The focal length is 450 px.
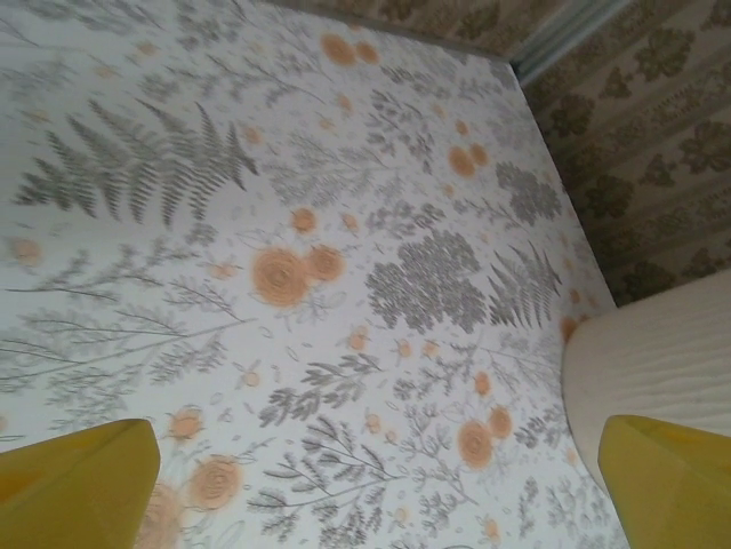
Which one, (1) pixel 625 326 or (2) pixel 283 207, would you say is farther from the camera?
(1) pixel 625 326

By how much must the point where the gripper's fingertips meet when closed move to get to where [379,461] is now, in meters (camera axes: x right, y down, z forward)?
(0.006, 0.103, 0.233)

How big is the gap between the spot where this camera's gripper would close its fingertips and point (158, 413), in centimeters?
21.1

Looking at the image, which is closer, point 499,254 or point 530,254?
point 499,254

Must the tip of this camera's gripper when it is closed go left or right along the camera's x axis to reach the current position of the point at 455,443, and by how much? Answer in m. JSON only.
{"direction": "right", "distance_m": 0.070}

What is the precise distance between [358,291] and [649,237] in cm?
49.5

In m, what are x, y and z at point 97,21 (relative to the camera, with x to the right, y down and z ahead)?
(-0.196, -0.183, 0.318)

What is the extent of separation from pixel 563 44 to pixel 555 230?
12.35 inches

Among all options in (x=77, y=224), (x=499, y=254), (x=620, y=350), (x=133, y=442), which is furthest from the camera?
(x=499, y=254)

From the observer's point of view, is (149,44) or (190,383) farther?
(149,44)

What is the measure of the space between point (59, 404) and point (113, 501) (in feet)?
0.639

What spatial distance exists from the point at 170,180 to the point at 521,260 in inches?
15.01

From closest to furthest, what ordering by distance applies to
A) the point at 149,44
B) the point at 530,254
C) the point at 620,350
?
the point at 149,44, the point at 620,350, the point at 530,254

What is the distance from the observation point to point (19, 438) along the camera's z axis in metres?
0.220

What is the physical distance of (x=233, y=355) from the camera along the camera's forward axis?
29.3 centimetres

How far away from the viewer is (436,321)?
40.8 centimetres

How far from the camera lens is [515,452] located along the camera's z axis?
408mm

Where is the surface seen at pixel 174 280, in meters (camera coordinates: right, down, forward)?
(-0.127, 0.004, 0.288)

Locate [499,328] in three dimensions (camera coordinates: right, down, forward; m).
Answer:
(0.133, 0.055, 0.453)

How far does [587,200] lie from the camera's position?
69.5 centimetres

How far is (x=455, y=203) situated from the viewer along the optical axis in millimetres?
483

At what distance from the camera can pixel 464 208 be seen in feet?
1.602

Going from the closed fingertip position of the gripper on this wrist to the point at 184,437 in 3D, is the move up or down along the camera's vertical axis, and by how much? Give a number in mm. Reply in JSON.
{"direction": "down", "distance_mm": 61}

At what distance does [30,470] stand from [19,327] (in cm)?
21.0

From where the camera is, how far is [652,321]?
0.421 metres

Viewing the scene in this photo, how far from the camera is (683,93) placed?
0.577 m

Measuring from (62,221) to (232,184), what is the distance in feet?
0.373
